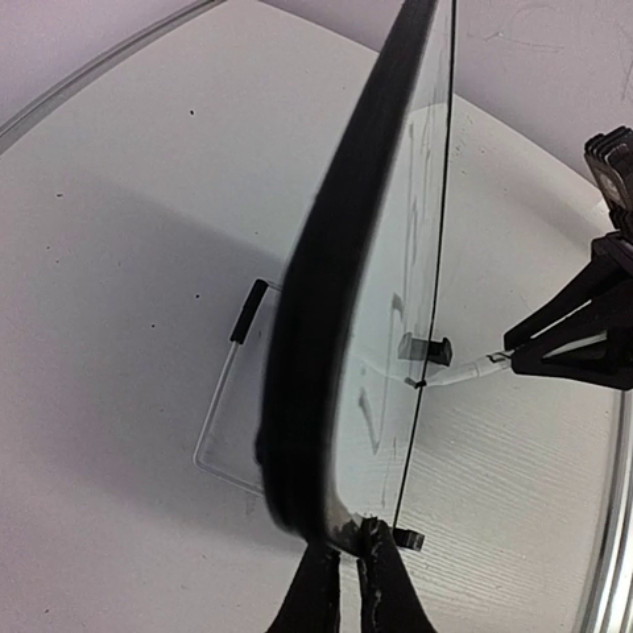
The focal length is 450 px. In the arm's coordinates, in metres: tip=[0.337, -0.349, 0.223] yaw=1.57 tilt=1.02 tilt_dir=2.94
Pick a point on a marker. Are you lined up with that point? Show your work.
Marker: at (496, 361)
Spot straight below the gripper: (258, 543)
Error right in the picture ≈ 0.106 m
Error up in the picture ≈ 0.092 m
Picture right, in the arm's axes = (cos(yaw), sin(yaw)) = (cos(1.57), sin(1.57)) = (0.001, 1.000)
Picture up, in the arm's axes = (-sin(yaw), cos(yaw)) = (-1.000, 0.001)
Move = error right × picture right + error up × picture up = 0.106 × (0.001, 1.000) + 0.092 × (-1.000, 0.001) = (-0.092, 0.106) m
Goal = tip + move = (0.337, -0.349) + (-0.092, 0.106) = (0.245, -0.243) m
Length of the move = √((-0.092)² + 0.106²) = 0.140 m
Lined up (within 0.02 m)? 0.140 ≥ 0.02, so no
